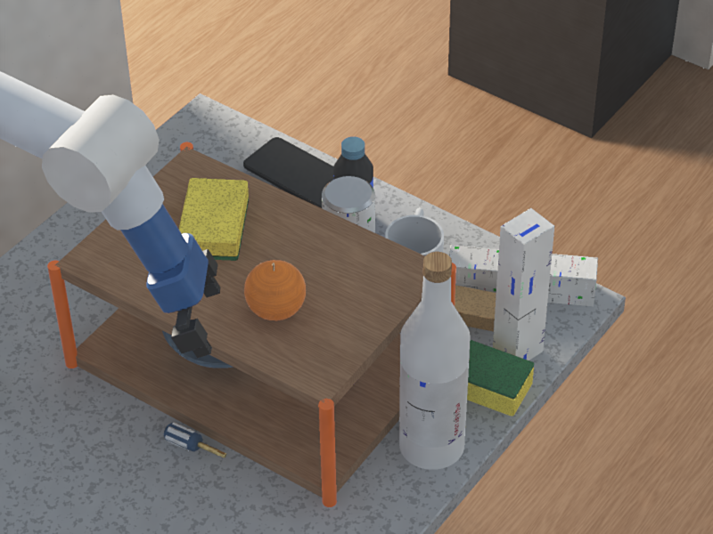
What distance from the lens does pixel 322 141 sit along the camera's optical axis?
134.44 inches

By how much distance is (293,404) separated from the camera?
214.2 centimetres

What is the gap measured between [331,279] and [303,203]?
0.431 feet

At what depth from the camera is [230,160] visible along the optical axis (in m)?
2.47

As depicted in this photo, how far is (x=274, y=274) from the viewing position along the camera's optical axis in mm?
1992

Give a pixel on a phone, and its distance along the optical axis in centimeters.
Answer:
[290, 169], 244.7 centimeters

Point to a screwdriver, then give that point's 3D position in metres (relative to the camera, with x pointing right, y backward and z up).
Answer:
(188, 439), at (-0.194, -2.102, -0.199)

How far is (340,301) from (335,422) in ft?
0.53

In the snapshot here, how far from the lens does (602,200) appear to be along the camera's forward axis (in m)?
3.29

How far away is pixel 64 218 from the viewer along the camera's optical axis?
2.40 m

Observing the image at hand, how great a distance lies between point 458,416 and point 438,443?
0.140ft

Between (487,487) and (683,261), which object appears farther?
(683,261)

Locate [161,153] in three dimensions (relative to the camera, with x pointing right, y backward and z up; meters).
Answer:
(-0.266, -2.485, 0.155)

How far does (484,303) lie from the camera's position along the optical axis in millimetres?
2246

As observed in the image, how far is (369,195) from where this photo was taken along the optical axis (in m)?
2.24

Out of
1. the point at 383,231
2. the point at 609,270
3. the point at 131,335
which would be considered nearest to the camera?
the point at 131,335

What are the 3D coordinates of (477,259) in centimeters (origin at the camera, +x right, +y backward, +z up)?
(15.0, -226.5, 0.9)

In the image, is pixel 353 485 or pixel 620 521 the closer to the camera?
pixel 353 485

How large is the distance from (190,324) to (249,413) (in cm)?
41.2
